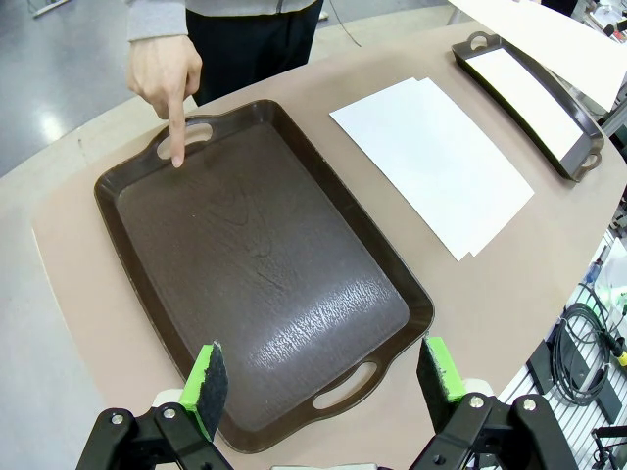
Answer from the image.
How far does pixel [533, 306] lie from the point of view of this shot? Report lengths in cm. No need to be exact.
46 centimeters
Guess how far pixel [158, 55] is from the lens. Report lengths in cm. No need to be exact.
33 centimeters
What distance separates pixel [47, 306] from the camera? Report lengths in cm. No need to be exact.
116 centimeters
camera to pixel [410, 278] distance pls
Report lengths in cm. No need to be exact.
42 centimeters
Depth of pixel [448, 326] from the viewer? Report lengths in cm. No need to be exact.
43 centimeters
depth from camera for pixel [414, 268]
Report lengths in cm. No need to be exact.
46 centimeters
depth of pixel [506, 158]
Report lengths in cm. No need to be exact.
57 centimeters
